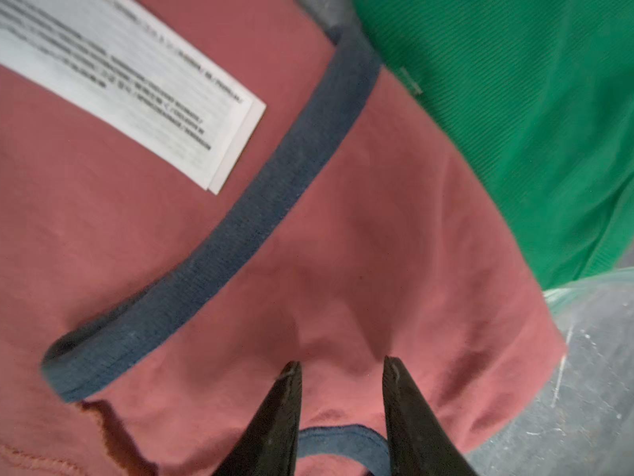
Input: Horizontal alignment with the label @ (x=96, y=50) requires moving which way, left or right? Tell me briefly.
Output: Left, no doubt.
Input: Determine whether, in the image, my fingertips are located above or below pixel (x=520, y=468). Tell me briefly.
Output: In the image, the fingertips are above pixel (x=520, y=468).
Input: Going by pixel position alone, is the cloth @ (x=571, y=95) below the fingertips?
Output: No.
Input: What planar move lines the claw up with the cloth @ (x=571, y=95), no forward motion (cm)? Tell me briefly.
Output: Slide 10.2cm to the right and 8.6cm up.
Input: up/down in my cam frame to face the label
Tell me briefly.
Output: Up in the wrist-cam view.
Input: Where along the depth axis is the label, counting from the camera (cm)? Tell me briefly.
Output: 7.0cm from the camera.
